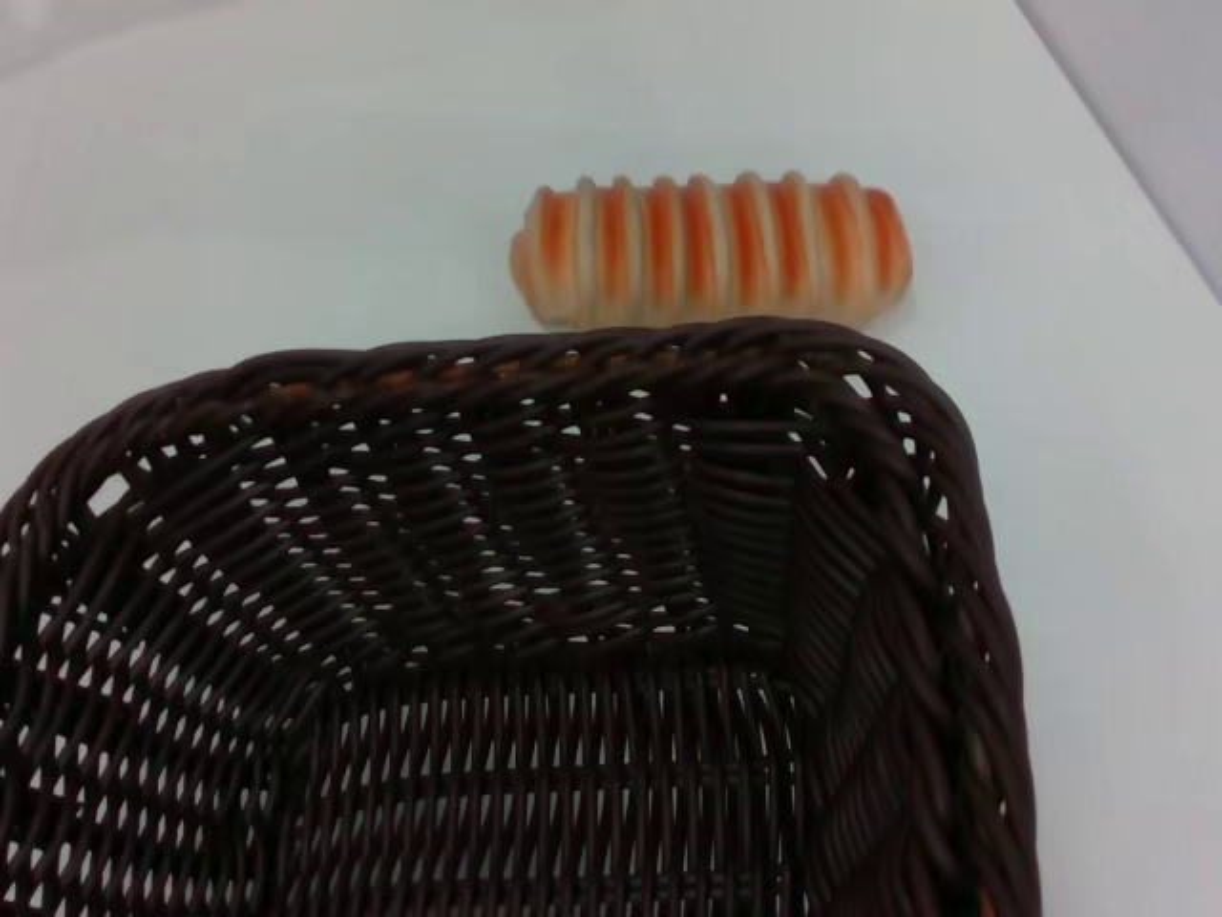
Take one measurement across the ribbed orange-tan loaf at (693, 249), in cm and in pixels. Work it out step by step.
Actual span ≈ 14.2 cm
Edges: (510, 252), (907, 247)
Span in the image = √((907 − 510)² + (252 − 247)²) = 397 px
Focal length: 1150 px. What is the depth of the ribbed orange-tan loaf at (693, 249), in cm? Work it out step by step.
Distance = focal length × actual span / span in the image = 1150 × 14.2 / 397 = 41.1 cm
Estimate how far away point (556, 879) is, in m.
0.30
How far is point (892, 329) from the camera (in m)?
0.44
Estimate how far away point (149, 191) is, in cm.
44.9
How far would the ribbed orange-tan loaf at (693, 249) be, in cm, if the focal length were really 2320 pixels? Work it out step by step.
Distance = focal length × actual span / span in the image = 2320 × 14.2 / 397 = 83.0 cm
